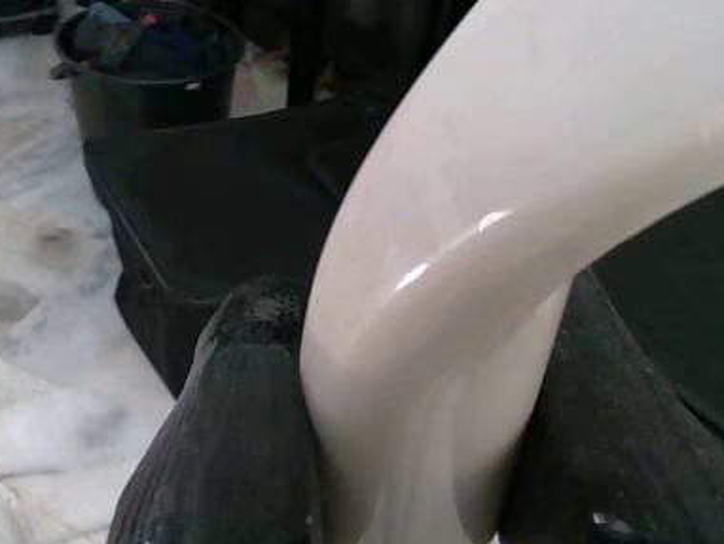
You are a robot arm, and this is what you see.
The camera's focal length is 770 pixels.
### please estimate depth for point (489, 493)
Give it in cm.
7.3

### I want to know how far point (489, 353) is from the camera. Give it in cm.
6.0

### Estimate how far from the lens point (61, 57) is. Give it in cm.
106.5

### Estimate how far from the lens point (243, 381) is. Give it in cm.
6.7

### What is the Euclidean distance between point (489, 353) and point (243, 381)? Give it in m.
0.022

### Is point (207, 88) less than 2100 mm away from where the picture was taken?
Yep

